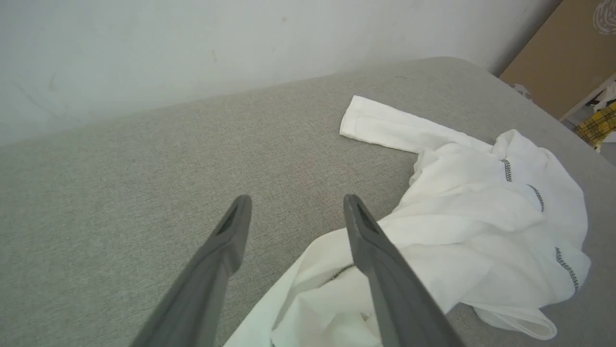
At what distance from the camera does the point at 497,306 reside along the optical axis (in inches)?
6.75

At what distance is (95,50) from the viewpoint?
316mm

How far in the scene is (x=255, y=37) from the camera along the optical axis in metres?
0.401

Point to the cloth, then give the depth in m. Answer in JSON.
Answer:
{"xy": [481, 216], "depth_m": 0.188}

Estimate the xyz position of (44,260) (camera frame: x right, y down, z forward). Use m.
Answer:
(-0.192, 0.069, 0.164)

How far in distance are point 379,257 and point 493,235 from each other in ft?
0.597

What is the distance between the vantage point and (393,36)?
535mm

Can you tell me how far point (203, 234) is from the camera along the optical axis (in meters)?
0.191

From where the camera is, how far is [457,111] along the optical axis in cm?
39.4

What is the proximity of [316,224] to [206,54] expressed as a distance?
0.343 metres

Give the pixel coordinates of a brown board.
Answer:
(568,53)

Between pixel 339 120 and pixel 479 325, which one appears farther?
pixel 339 120

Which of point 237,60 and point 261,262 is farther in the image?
point 237,60

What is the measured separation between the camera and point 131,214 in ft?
0.643

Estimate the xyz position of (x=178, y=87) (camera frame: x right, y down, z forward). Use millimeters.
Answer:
(-221, -140, 411)

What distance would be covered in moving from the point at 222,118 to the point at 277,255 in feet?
0.625

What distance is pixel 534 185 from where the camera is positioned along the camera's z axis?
0.863ft

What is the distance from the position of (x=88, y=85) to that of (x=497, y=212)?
536 millimetres

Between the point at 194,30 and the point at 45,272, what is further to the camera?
the point at 194,30
